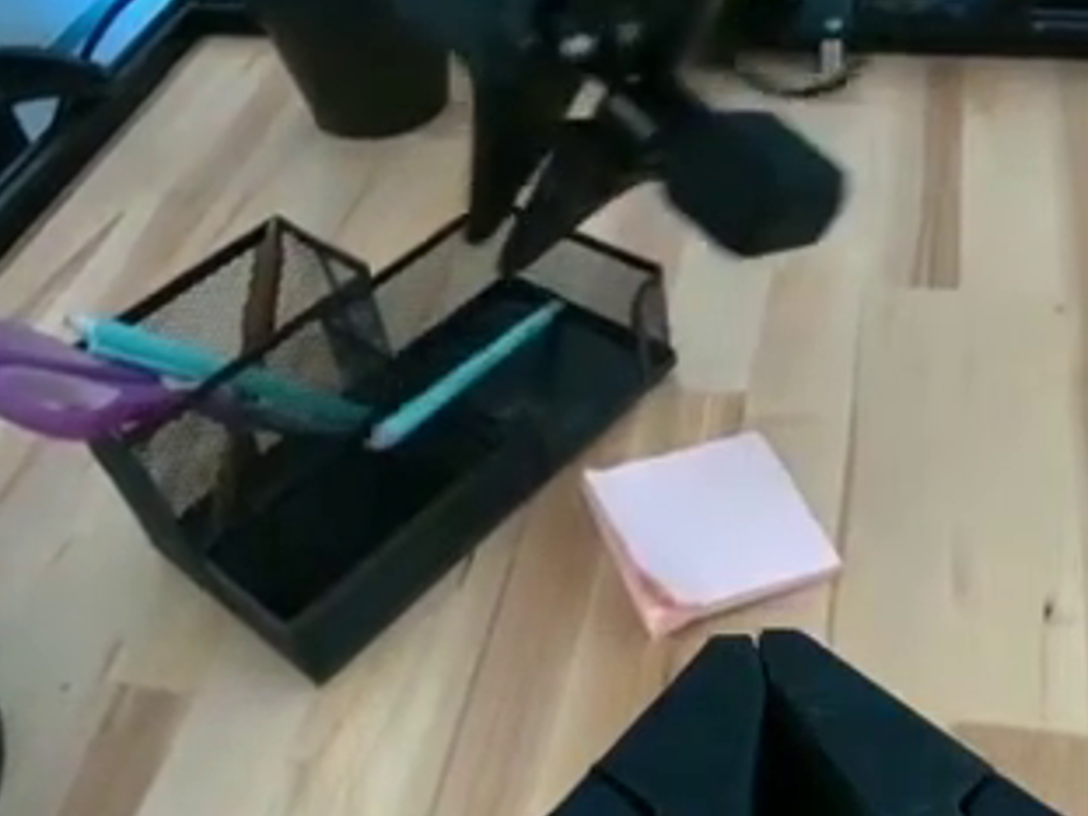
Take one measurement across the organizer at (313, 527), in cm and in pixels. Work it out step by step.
True span ≈ 14.1 cm
Edge pixels: (250, 233), (505, 516)
Apparent span = sqrt((505 - 250)^2 + (516 - 233)^2) = 381 px
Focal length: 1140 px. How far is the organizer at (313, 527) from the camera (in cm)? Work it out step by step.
Distance from the camera = focal length * true span / apparent span = 1140 * 14.1 / 381 = 42.2 cm
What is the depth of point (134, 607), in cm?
43.2
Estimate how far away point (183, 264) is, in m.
0.576
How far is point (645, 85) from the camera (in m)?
0.351
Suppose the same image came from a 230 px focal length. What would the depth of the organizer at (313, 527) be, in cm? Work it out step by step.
Distance from the camera = focal length * true span / apparent span = 230 * 14.1 / 381 = 8.5 cm
